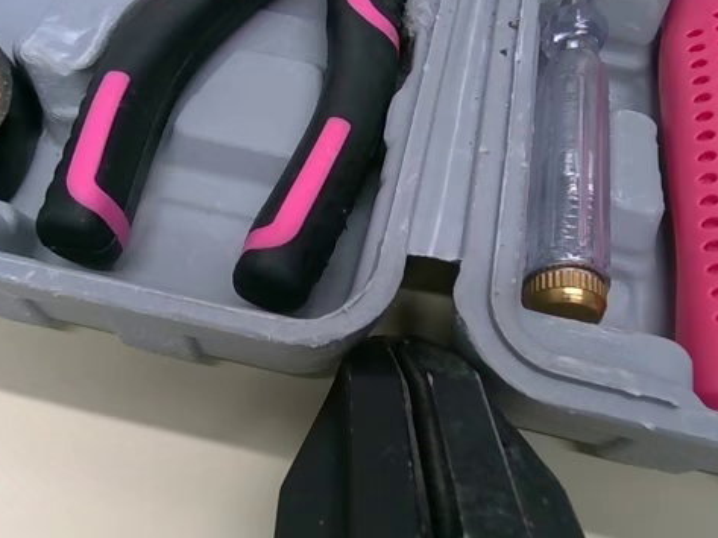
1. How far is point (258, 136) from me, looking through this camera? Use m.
0.111 m.
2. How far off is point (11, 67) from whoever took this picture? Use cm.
10.6 cm.
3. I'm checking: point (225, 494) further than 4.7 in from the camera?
No.
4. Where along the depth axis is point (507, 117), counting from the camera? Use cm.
9.9 cm.
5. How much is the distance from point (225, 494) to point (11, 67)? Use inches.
3.3 in.
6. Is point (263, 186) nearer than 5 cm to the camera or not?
No.
